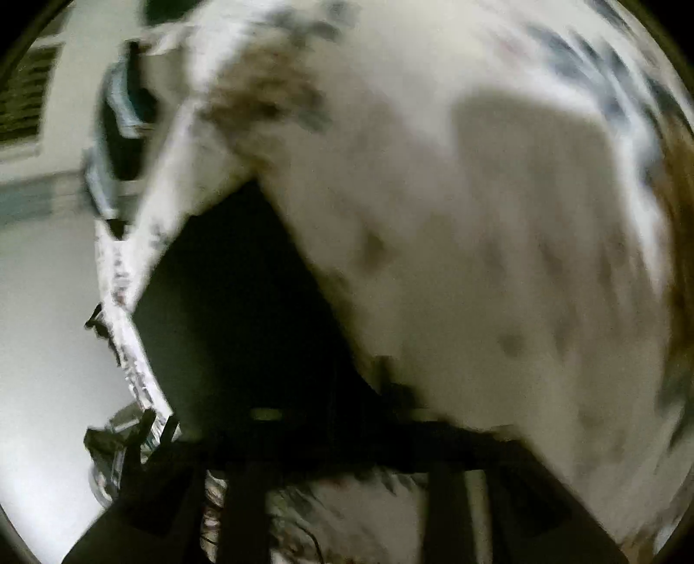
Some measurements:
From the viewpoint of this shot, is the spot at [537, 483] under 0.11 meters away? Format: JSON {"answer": true}
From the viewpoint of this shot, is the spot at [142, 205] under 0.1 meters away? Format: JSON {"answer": false}
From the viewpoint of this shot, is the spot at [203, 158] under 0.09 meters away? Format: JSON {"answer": false}
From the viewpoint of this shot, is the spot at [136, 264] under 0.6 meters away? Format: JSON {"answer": true}
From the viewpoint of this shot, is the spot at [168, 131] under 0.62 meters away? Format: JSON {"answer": true}
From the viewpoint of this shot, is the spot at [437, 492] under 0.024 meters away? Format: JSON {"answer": false}
